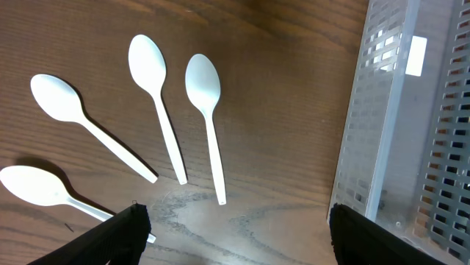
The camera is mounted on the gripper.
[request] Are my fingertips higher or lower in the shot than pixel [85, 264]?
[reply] higher
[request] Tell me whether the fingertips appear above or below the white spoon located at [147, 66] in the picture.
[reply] below
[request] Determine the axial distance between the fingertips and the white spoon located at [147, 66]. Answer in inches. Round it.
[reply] 8
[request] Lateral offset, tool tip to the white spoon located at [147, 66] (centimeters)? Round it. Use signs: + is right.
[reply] -10
